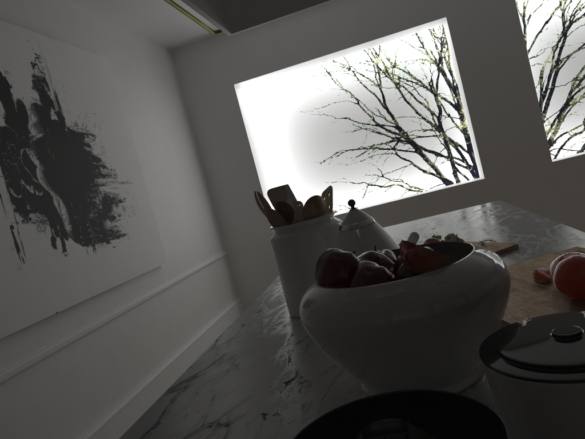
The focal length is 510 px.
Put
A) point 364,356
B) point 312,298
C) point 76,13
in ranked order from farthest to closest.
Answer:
1. point 76,13
2. point 312,298
3. point 364,356

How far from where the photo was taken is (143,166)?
3.31 metres

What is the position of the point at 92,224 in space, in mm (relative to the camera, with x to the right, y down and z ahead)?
(-1010, 25, 2562)

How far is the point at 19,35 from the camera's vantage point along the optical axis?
2364mm

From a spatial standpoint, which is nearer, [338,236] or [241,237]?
[338,236]

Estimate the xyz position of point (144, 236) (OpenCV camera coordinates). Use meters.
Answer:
(-0.88, 0.10, 3.03)

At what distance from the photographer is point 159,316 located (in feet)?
10.0

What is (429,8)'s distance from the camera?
3838 mm

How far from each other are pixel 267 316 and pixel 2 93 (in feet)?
5.56

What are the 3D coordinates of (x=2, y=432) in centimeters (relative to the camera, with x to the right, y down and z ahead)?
(-104, 76, 181)

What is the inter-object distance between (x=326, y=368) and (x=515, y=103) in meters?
3.59

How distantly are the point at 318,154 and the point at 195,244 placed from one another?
1435 millimetres

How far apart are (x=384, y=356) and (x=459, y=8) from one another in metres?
3.85

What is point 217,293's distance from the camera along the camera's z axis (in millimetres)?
3993

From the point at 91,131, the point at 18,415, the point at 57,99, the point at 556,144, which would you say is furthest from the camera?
the point at 556,144

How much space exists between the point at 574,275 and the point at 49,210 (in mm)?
2165

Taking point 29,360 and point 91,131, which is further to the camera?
point 91,131

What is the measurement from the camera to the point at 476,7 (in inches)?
149

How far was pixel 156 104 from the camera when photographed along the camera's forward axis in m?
3.73

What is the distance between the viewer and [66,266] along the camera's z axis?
229 centimetres

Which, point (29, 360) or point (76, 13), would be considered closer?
point (29, 360)

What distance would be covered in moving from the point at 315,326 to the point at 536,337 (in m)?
0.24

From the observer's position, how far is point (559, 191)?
3812mm
